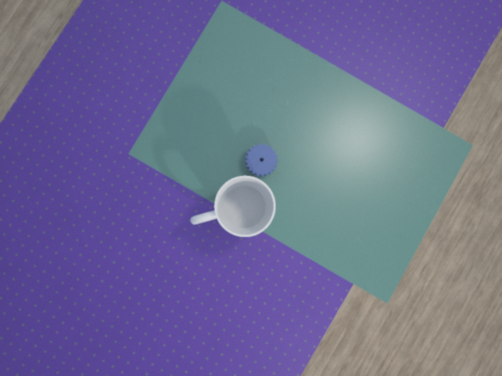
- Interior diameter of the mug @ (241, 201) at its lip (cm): 6.9
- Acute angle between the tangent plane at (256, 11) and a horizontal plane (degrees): 0
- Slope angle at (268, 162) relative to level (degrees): 0
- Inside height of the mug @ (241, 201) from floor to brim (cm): 6.9
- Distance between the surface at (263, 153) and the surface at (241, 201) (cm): 7.3
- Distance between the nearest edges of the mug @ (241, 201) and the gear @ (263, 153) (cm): 1.3
